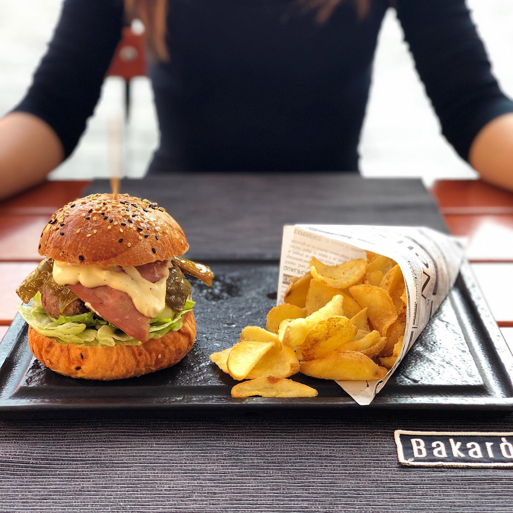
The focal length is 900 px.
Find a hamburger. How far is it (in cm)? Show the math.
Pixel: (110, 291)
Edges: (88, 378), (133, 198)
Apparent span = √((133 − 88)² + (378 − 198)²) = 186 px
Real span ≈ 11.5 cm
Depth = focal length × real span / apparent span = 900 × 11.5 / 186 = 55.6 cm
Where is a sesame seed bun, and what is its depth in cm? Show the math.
Pixel: (114, 355)
Edges: (39, 359), (190, 348)
Apparent span = √((190 − 39)² + (359 − 348)²) = 151 px
Real span ≈ 9.3 cm
Depth = focal length × real span / apparent span = 900 × 9.3 / 151 = 55.4 cm
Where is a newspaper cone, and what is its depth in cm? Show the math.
Pixel: (393, 243)
Edges: (284, 237), (446, 294)
Apparent span = √((446 − 284)² + (294 − 237)²) = 172 px
Real span ≈ 12.0 cm
Depth = focal length × real span / apparent span = 900 × 12.0 / 172 = 62.8 cm
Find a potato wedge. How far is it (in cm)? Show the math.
Pixel: (272, 388)
Edges: (232, 388), (316, 390)
Apparent span = √((316 − 232)² + (390 − 388)²) = 84 px
Real span ≈ 5.0 cm
Depth = focal length × real span / apparent span = 900 × 5.0 / 84 = 53.6 cm
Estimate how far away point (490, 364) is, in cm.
57.5
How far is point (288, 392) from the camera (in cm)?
53.5
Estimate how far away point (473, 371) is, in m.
0.565
